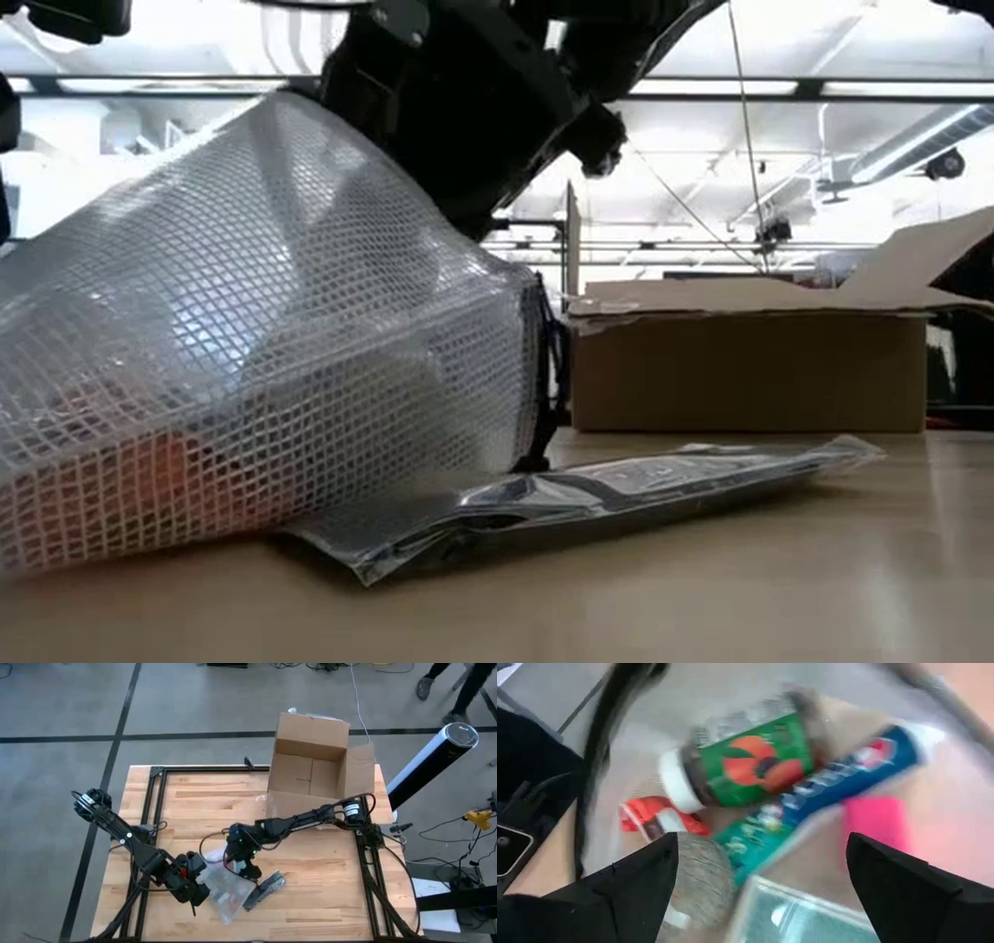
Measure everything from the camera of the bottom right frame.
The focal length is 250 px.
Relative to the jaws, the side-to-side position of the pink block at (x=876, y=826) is 0.077 m to the right.
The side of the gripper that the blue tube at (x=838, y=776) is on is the right.
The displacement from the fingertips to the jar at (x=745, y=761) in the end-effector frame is 0.010 m to the left, 0.021 m up and 0.079 m forward.
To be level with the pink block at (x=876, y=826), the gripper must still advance 0.056 m.
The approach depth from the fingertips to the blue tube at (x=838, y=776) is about 0.074 m.
